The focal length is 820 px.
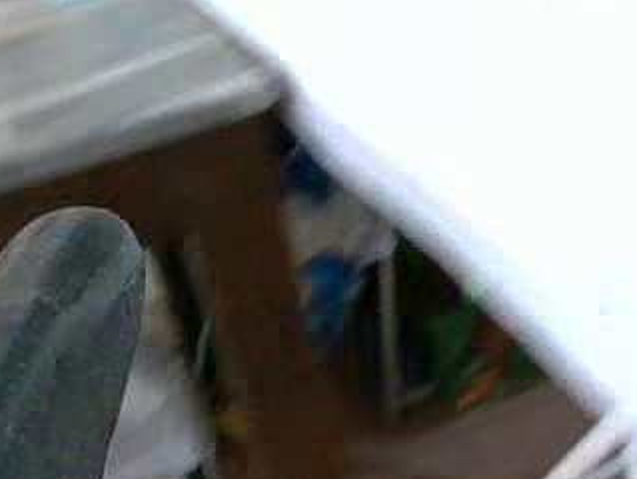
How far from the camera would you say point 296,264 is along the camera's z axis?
1.634 feet

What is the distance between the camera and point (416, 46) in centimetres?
42.8

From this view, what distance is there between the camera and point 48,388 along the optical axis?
71 millimetres

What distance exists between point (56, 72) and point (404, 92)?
234 mm

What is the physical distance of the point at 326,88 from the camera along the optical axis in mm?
403

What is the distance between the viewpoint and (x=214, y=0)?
1.930ft

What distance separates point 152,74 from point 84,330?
406mm

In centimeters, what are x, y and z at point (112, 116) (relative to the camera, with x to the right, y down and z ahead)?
(-10.6, -6.4, 42.5)

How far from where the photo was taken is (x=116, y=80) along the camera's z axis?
1.528 feet

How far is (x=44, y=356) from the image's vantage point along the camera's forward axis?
0.232ft

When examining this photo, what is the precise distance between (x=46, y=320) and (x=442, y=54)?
36.5cm

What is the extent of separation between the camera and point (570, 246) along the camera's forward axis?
10.05 inches

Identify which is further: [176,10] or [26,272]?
[176,10]

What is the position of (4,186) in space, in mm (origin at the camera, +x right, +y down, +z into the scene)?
(-152, -26, 400)

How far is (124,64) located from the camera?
1.595 ft

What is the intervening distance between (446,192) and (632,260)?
0.076 metres

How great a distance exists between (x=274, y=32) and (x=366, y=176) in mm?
195

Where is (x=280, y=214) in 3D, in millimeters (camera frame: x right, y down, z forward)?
(-21, -15, 472)

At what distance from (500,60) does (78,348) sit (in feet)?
1.136
